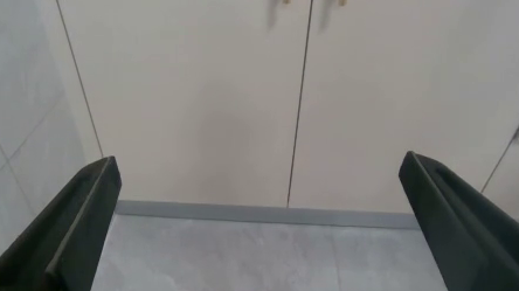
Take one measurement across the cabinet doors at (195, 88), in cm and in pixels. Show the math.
Physical span ≈ 40.6 cm
Opposite edges: (84, 88), (299, 88)
Apparent span = 299 - 84 = 215 px
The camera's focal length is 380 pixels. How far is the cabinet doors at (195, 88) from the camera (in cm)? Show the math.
Distance = focal length × physical span / apparent span = 380 × 40.6 / 215 = 71.8 cm
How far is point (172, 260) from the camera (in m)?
0.955
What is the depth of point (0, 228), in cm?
54.6
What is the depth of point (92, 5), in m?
0.615
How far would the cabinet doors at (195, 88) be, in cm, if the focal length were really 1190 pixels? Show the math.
Distance = focal length × physical span / apparent span = 1190 × 40.6 / 215 = 224.7 cm
